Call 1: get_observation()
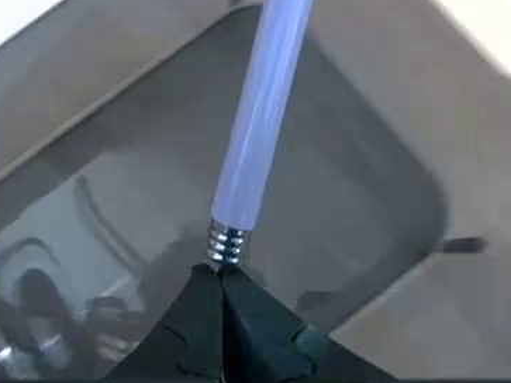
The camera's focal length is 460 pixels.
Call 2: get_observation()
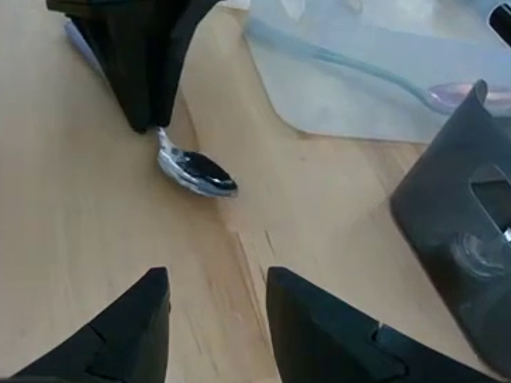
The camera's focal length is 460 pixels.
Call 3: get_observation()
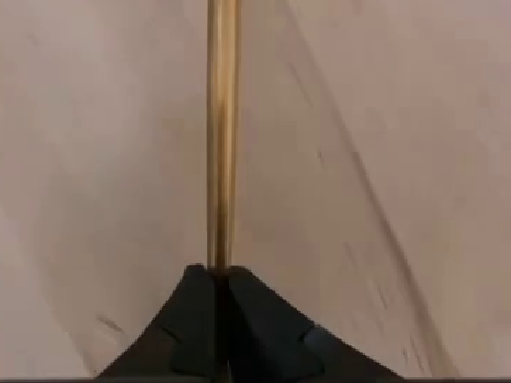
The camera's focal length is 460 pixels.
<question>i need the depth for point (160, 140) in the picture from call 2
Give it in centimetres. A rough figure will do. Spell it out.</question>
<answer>twenty-five centimetres</answer>
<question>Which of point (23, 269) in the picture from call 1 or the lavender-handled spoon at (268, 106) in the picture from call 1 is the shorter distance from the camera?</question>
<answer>the lavender-handled spoon at (268, 106) in the picture from call 1</answer>
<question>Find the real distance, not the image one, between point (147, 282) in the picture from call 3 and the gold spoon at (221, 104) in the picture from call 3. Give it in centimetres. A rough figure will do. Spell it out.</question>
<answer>five centimetres</answer>
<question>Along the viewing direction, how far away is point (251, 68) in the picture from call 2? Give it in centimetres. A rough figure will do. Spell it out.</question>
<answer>thirty-three centimetres</answer>
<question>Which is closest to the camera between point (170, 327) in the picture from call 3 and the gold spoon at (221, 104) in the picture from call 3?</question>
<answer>point (170, 327) in the picture from call 3</answer>
